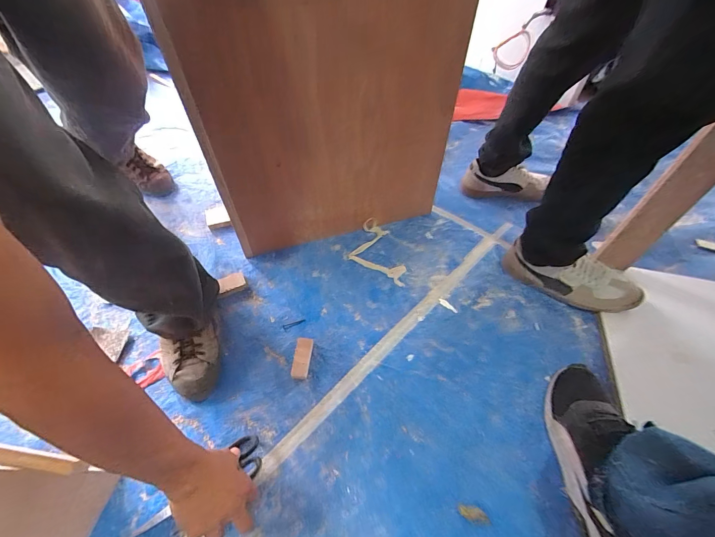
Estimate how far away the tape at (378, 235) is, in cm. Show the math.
Endpoints: (347, 255), (403, 285)
Physical size: about 15.6 cm
Size in the image = sqrt((403 - 347)^2 + (285 - 255)^2) = 64 px
Focal length: about 330 px
Distance from the camera = focal length * physical size / size in the image = 330 * 15.6 / 64 = 80.4 cm
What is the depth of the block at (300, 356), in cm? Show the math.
Endpoints: (306, 337), (298, 380)
Physical size: about 8.2 cm
Size in the image = sqrt((306 - 298)^2 + (380 - 337)^2) = 44 px
Distance from the camera = focal length * physical size / size in the image = 330 * 8.2 / 44 = 61.5 cm
